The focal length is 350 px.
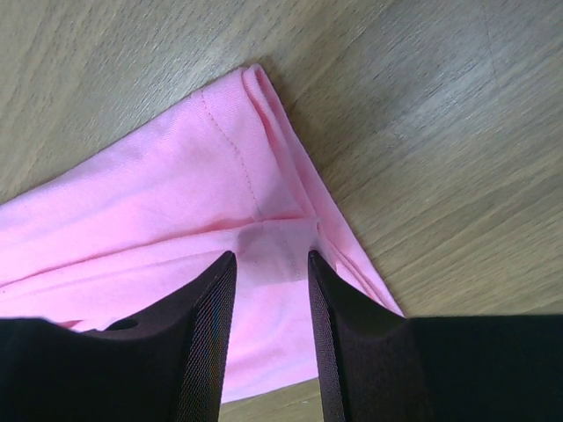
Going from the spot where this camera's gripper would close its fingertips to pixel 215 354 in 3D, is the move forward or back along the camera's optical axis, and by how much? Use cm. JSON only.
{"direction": "back", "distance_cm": 4.4}

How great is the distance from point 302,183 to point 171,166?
0.06 meters

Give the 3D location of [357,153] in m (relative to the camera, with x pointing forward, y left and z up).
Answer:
(0.143, -0.030, 0.025)

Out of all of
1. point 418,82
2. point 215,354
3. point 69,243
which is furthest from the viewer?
point 69,243

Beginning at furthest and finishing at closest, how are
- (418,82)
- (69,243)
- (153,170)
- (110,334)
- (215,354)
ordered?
1. (69,243)
2. (153,170)
3. (418,82)
4. (215,354)
5. (110,334)

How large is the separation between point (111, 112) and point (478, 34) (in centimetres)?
14.4

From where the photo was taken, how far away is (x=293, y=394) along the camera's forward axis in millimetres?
240

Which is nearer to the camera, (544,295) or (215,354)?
(215,354)

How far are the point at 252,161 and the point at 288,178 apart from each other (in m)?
0.02

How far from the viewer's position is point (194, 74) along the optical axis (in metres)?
0.13

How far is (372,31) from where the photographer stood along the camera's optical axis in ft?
0.39

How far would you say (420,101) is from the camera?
0.423 feet

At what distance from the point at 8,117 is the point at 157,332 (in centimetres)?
14.7

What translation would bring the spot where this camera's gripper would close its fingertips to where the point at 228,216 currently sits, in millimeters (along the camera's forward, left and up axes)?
(14, 20, 18)

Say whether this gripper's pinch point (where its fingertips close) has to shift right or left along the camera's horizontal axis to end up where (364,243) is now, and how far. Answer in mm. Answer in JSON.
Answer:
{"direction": "right", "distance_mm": 45}

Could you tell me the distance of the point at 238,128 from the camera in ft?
0.46

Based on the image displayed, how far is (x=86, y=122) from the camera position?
0.15m

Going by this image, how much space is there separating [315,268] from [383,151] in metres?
0.06

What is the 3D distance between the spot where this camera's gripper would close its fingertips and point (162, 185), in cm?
6.0

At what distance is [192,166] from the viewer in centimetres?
15.2

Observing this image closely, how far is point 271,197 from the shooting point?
153 millimetres

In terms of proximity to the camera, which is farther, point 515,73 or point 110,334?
point 515,73

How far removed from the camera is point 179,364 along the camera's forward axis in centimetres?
7.0

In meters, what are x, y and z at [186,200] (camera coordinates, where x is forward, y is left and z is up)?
(0.162, 0.046, 0.006)

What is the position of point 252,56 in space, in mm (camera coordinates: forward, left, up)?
(128, 12, 58)

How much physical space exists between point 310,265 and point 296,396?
0.15 m

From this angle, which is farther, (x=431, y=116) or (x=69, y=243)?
(x=69, y=243)
